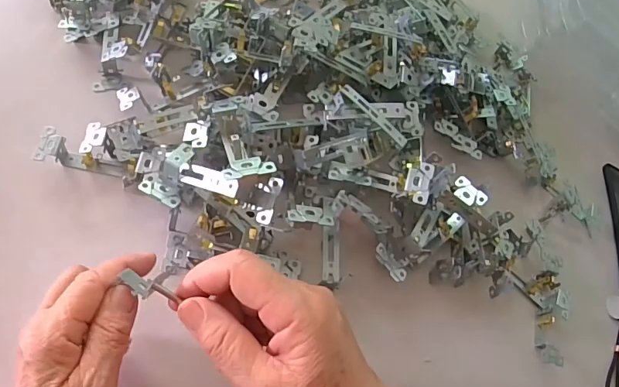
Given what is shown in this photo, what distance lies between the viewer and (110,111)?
399mm

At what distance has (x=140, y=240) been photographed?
1.154 ft

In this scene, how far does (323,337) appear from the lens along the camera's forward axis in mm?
233

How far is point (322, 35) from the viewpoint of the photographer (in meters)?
0.407

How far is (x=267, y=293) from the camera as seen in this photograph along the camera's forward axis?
9.34 inches

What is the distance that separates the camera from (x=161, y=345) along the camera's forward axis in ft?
1.085

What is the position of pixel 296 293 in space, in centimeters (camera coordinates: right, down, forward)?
(-0.6, 5.0, 23.8)

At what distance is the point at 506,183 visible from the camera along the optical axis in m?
0.488

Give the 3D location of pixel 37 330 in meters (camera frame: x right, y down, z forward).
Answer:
(-0.148, 0.072, 0.223)

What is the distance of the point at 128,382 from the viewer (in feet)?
1.007

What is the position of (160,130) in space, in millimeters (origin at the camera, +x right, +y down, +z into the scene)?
(-118, -53, 375)

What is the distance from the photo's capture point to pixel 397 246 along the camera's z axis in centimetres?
37.8
